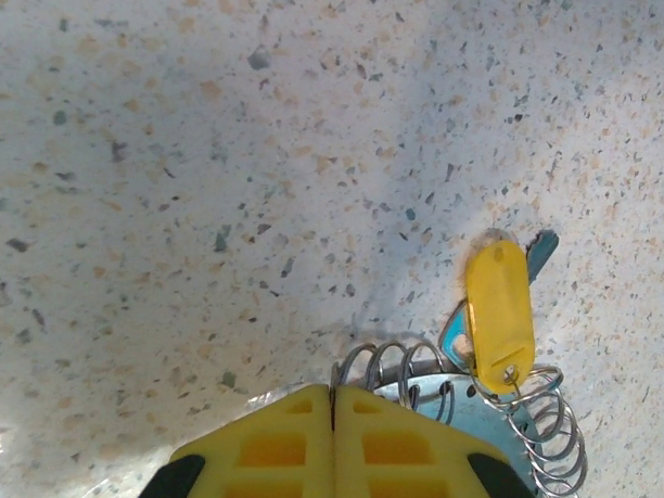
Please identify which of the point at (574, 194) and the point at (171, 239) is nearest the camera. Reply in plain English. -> In the comparison between the point at (574, 194) and the point at (171, 239), the closer to the camera is the point at (171, 239).
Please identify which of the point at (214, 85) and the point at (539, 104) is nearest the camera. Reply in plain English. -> In the comparison between the point at (214, 85) and the point at (539, 104), the closer to the camera is the point at (214, 85).
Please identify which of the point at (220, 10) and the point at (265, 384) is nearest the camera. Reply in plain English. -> In the comparison between the point at (220, 10) and the point at (265, 384), the closer to the camera is the point at (220, 10).
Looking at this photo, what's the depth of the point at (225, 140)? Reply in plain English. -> The point at (225, 140) is at a depth of 8.3 cm.
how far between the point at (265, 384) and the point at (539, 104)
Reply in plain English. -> The real-world distance between the point at (265, 384) and the point at (539, 104) is approximately 10.6 cm.
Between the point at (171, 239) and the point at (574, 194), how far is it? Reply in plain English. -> The actual distance between the point at (574, 194) and the point at (171, 239) is close to 12.2 cm.
